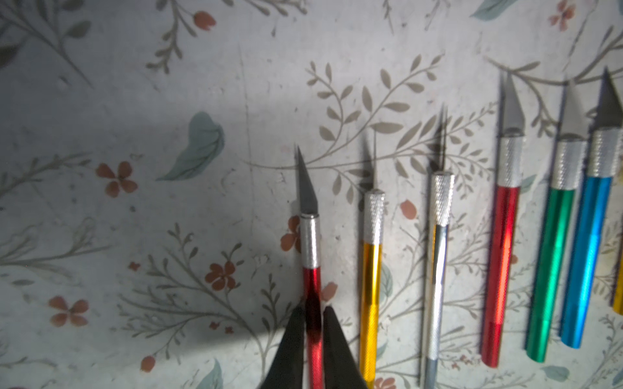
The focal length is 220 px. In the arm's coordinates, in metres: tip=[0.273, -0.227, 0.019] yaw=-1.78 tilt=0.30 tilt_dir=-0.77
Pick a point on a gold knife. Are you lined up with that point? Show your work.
Gold knife: pixel (370, 286)
Going straight down, the gripper lands at: (311, 317)
Error right in the picture: about 0.026 m
Error up in the picture: about 0.014 m
Picture right, in the arm's axes = (cos(yaw), sin(yaw)) = (cos(-1.78), sin(-1.78)) = (-0.208, -0.978)
Picture up, in the arm's axes = (-sin(yaw), cos(yaw)) = (0.978, -0.208)
Move = error right * picture right + error up * picture up = 0.026 * (-0.208, -0.978) + 0.014 * (0.978, -0.208) = (0.008, -0.028) m
Goal = tip + move = (0.273, -0.227) + (0.008, -0.028) = (0.281, -0.255) m
Length of the move = sqrt(0.008^2 + (-0.028)^2) = 0.029 m
Lined up (within 0.02 m)? 0.029 >= 0.02, so no
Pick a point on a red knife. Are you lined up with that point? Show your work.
Red knife: pixel (312, 286)
Going straight down, the gripper lands at: (311, 317)
Error right in the picture: about 0.001 m
Error up in the picture: about 0.015 m
Picture right, in the arm's axes = (cos(yaw), sin(yaw)) = (cos(-1.78), sin(-1.78)) = (-0.208, -0.978)
Picture up, in the arm's axes = (-sin(yaw), cos(yaw)) = (0.978, -0.208)
Move = error right * picture right + error up * picture up = 0.001 * (-0.208, -0.978) + 0.015 * (0.978, -0.208) = (0.014, -0.004) m
Goal = tip + move = (0.273, -0.227) + (0.014, -0.004) = (0.287, -0.231) m
Length of the move = sqrt(0.014^2 + (-0.004)^2) = 0.015 m
Lined up (within 0.02 m)? 0.015 < 0.02, so yes
